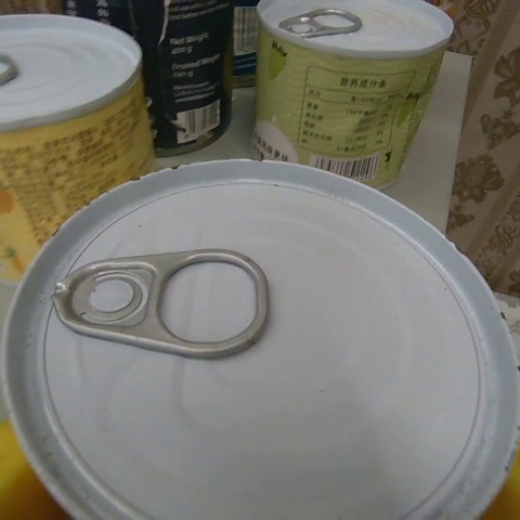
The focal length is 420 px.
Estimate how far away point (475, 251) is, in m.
0.597
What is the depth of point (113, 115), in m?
0.119
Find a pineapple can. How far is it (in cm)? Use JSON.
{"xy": [349, 67], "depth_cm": 14.4}
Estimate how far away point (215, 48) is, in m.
0.176
